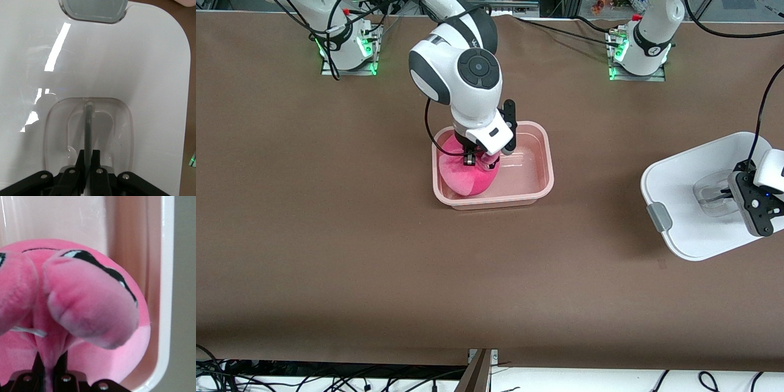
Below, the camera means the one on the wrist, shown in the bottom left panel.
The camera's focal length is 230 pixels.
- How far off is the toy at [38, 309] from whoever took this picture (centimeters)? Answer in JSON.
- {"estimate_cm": 12.4}
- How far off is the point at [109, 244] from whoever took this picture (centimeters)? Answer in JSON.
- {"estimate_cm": 34.3}
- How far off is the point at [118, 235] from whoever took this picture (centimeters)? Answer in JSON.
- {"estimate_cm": 33.8}
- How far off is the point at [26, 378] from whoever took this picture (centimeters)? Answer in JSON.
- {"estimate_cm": 11.7}
